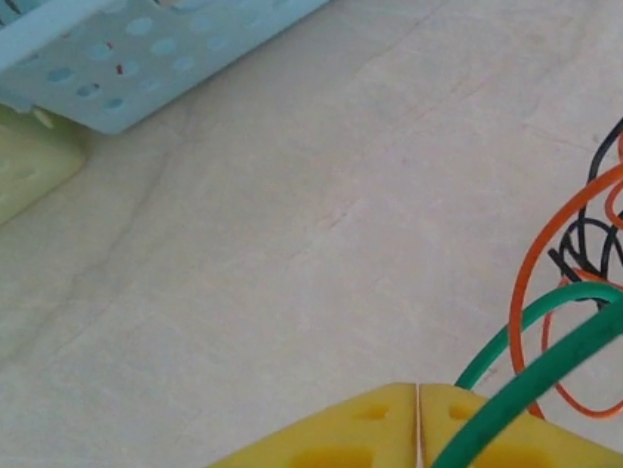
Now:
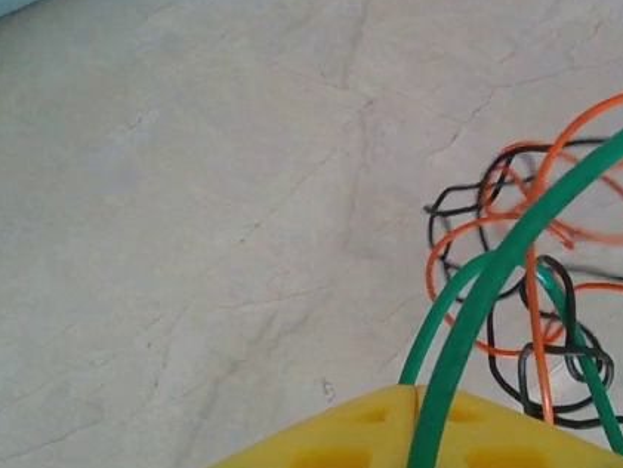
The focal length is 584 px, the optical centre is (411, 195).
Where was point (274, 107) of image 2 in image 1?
[523, 192]
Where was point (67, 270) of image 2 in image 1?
[254, 413]
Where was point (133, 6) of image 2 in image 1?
[341, 57]
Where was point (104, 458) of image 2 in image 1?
out of view
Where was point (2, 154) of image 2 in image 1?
[190, 259]
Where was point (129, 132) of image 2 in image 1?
[331, 230]
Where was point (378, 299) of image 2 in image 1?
out of view
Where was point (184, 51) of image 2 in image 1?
[402, 114]
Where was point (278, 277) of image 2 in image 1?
hidden
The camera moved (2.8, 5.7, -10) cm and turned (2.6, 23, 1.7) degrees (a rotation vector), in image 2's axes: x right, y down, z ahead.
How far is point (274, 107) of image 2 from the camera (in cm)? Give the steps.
Same point in image 1: (523, 192)
Lens distortion: small
Without the rotation = (523, 192) rotated by (-2.6, -23, -1.7) degrees = (286, 219)
Disparity in y = 219 - 107 = 112 px
Pixels from centre = 219 - 195 = 24 px
Depth = (focal length * move down - pixels from centre * move ahead) / disparity = (584 * 5.7 - 24 * (-10)) / 112 = (3328.8 - (-240)) / 112 = 3568.8 / 112 = 31.9 cm
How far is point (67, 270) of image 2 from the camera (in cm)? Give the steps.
Same point in image 1: (254, 413)
Lens distortion: small
Without the rotation = (254, 413) rotated by (-2.6, -23, -1.7) degrees = (-44, 508)
Disparity in y = 508 - 270 = 238 px
Pixels from centre = 508 - 195 = 313 px
Depth = (focal length * move down - pixels from centre * move ahead) / disparity = (584 * 5.7 - 313 * (-10)) / 238 = (3328.8 - (-3130)) / 238 = 6458.8 / 238 = 27.1 cm
